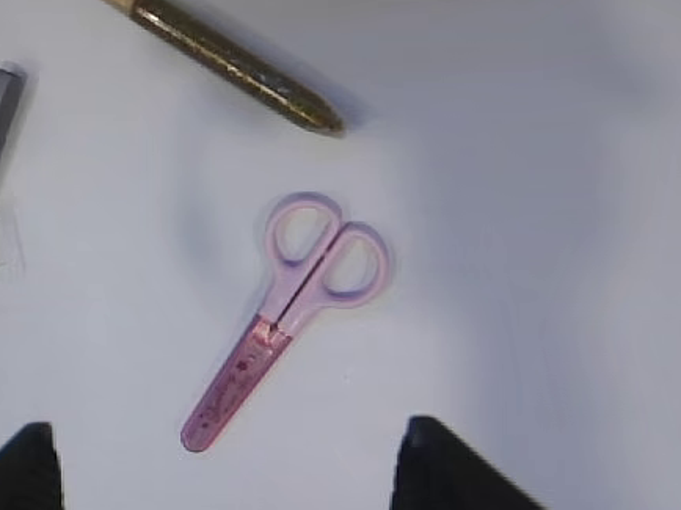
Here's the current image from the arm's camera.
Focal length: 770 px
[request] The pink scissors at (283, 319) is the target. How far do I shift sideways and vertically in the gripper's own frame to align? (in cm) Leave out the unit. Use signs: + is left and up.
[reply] -2.8, -7.4
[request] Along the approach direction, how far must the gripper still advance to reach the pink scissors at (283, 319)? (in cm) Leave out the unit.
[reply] 18.5
